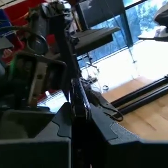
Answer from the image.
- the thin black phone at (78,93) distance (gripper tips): 24 mm.
